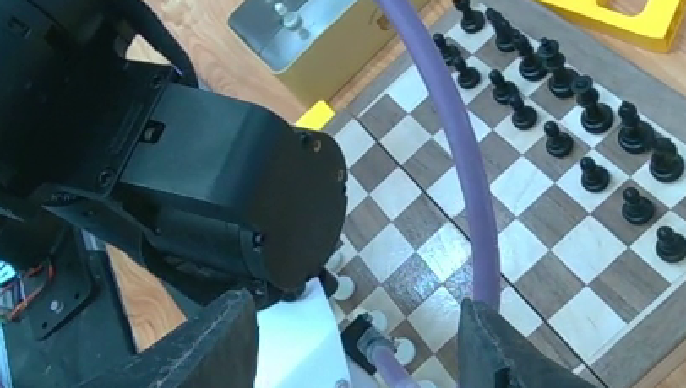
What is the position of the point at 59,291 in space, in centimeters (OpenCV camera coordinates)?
(-24.9, 8.7, 65.2)

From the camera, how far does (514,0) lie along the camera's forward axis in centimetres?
50.1

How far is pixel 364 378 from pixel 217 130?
143 mm

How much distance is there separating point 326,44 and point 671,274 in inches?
12.32

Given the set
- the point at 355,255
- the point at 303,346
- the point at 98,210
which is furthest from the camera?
the point at 355,255

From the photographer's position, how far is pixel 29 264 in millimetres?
672

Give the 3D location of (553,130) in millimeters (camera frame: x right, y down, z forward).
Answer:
(122, -36, 415)

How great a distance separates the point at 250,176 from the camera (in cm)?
22.3

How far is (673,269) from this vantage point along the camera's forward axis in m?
0.356

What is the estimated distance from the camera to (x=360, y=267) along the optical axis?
0.463 m

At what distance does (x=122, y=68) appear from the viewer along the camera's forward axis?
25.3 centimetres

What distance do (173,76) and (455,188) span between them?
24.4 centimetres

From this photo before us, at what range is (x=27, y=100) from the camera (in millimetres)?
226

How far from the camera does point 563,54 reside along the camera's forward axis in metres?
0.428

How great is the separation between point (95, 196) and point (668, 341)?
26.8cm

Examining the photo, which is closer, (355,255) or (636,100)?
(636,100)

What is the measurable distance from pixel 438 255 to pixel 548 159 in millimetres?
87

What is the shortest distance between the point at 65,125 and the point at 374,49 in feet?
1.215

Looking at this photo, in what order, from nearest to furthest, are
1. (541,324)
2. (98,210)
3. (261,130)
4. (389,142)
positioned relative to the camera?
(261,130) < (98,210) < (541,324) < (389,142)

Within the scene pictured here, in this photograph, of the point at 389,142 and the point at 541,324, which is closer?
the point at 541,324

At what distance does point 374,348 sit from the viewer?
0.318 metres

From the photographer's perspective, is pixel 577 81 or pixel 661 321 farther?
pixel 577 81

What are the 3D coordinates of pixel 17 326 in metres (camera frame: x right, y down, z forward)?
(-0.290, 0.120, 0.660)
